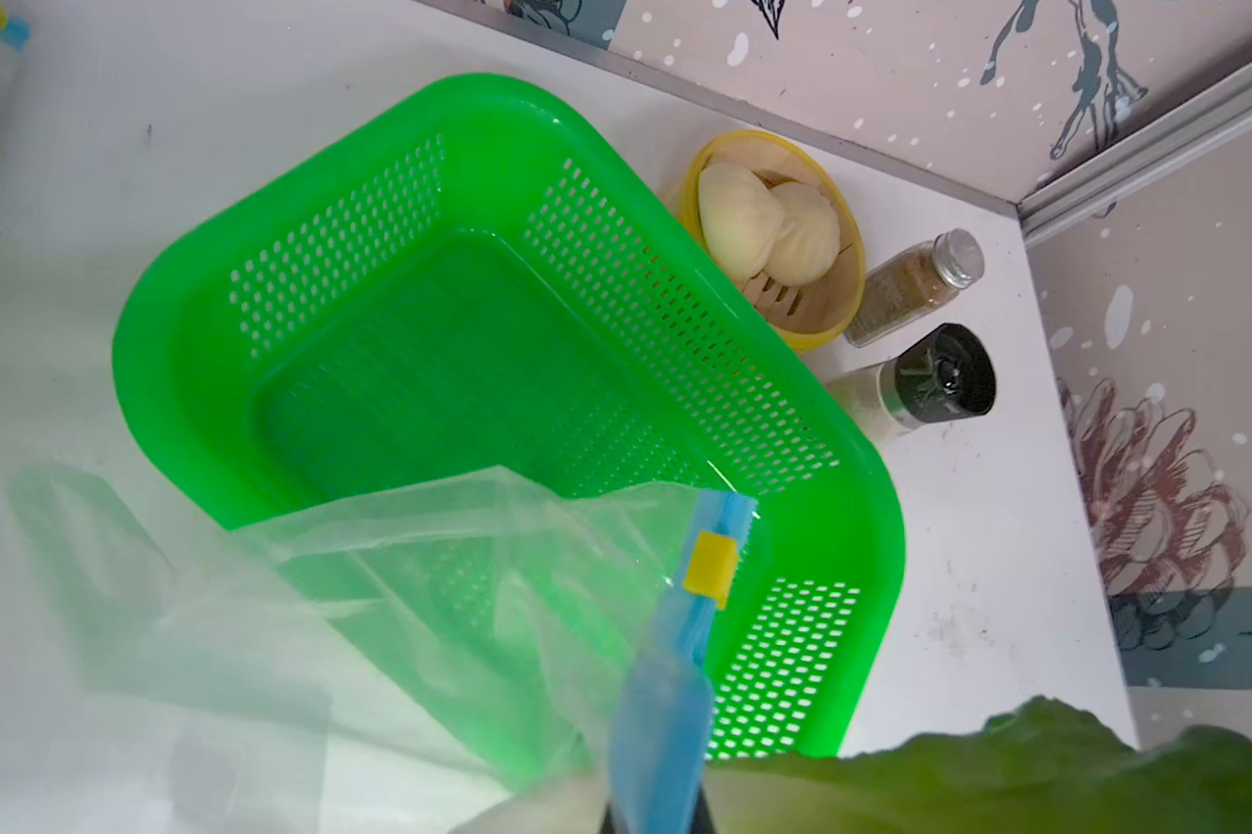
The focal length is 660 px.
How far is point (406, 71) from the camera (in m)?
0.450
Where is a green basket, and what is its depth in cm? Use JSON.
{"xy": [166, 382], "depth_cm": 25.4}
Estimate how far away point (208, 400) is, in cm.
28.8
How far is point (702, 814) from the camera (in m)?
0.080
